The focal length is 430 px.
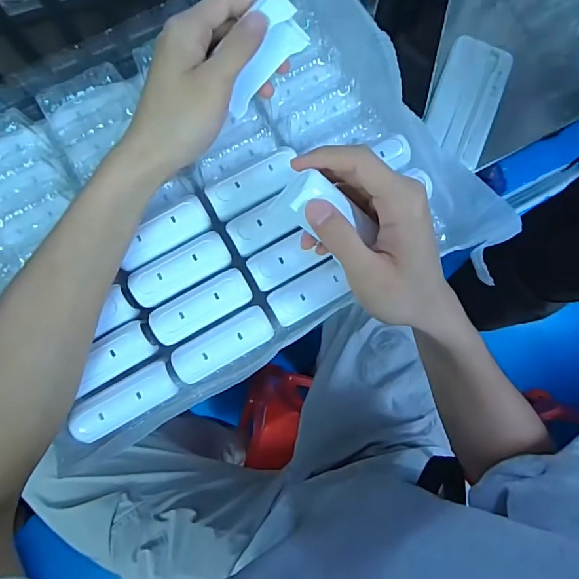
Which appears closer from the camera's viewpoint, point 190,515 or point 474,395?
point 474,395

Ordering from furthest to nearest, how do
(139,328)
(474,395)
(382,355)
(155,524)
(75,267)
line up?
(382,355), (155,524), (474,395), (139,328), (75,267)

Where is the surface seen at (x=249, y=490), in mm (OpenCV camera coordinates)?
(-54, 276, 584)

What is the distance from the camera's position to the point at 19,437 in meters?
0.253

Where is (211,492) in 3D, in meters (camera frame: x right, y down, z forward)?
(-0.106, 0.278, 0.583)

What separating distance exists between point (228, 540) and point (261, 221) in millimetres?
419

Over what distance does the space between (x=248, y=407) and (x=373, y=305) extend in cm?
83.4

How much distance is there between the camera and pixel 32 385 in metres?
0.253

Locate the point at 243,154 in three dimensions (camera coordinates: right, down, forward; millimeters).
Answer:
(-39, -114, 360)

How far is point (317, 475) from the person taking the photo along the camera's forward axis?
1.810ft

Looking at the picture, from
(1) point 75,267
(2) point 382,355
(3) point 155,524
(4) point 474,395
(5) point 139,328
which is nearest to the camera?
(1) point 75,267

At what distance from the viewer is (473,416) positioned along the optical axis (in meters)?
0.377

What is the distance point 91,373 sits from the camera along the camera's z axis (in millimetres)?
294

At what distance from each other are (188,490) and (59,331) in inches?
16.39

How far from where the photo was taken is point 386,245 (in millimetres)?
264

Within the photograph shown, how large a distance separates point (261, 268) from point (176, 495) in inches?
16.48

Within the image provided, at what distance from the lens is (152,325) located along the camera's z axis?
310 mm

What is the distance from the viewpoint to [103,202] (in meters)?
0.266

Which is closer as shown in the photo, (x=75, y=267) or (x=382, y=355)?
(x=75, y=267)

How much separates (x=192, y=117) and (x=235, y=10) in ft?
0.295

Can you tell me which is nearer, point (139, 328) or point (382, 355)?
point (139, 328)

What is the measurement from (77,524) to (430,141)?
0.627 meters

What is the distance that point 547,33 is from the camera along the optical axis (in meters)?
0.485
